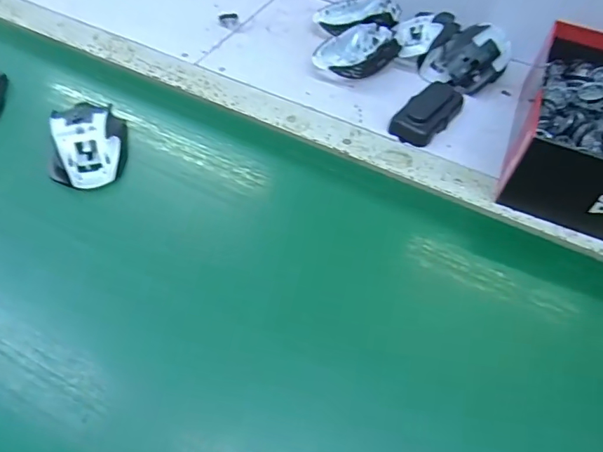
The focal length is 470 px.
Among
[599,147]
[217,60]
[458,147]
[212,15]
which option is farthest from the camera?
[212,15]

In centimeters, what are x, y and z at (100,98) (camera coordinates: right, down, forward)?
(-22.8, -14.5, 53.6)

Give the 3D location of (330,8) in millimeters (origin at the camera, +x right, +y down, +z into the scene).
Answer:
(41, -305, 663)

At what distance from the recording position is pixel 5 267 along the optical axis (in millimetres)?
402

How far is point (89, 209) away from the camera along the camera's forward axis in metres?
0.446

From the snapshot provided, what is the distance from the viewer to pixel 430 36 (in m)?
0.587

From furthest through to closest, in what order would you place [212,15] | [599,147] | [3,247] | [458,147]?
[212,15]
[458,147]
[599,147]
[3,247]

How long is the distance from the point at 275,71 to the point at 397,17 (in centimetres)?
18.5

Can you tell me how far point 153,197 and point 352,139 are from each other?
224 mm

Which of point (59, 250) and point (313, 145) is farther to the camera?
point (313, 145)

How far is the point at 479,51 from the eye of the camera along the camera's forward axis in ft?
1.888

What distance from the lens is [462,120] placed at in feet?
1.856

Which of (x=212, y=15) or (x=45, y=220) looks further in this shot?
(x=212, y=15)

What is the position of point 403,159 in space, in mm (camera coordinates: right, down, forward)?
(111, -72, 512)

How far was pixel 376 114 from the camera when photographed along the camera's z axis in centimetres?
55.9

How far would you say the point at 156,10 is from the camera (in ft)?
2.207

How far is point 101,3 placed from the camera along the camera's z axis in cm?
68.0

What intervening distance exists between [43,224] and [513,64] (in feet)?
1.969

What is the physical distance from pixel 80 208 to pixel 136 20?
34.1 centimetres

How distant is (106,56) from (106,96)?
8.7 cm

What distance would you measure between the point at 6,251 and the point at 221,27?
16.21 inches

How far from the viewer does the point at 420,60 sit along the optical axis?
24.44 inches

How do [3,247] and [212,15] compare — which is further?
[212,15]
